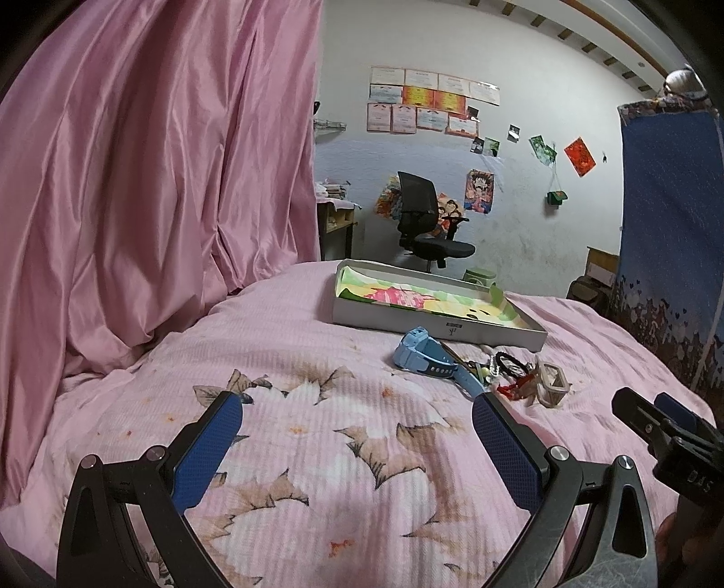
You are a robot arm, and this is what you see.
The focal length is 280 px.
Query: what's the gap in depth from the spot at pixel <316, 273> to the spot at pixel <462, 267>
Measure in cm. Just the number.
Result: 167.2
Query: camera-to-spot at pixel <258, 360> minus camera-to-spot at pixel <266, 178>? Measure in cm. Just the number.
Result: -79.2
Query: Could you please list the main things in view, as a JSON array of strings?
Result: ["pink curtain", "pink floral bedspread", "shallow box with a colorful lining", "blue watch", "pile of small accessories", "black office chair", "desk", "papers on the wall", "cartoon picture on the wall", "dark blue hanging cloth", "gripper jaws with blue pads"]
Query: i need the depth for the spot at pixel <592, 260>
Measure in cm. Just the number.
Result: 133.6
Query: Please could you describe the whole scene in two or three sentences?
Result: This is a bedroom seen from just above a bed, with a shiny pink curtain on the left and a dark blue cloth hanging on the right. A shallow box with a colorful lining lies on the bed, with a blue watch and a few small accessories in front of it. Behind the bed are a black office chair, a desk, and a pale wall with rows of papers and some pictures on it.
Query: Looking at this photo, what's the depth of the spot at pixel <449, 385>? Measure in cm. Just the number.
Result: 27.0
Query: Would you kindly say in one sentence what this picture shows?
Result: A gripper with blue-padded jaws is held over a bed with a pink floral cover, on which there are a shallow box, a blue watch and some small accessories.
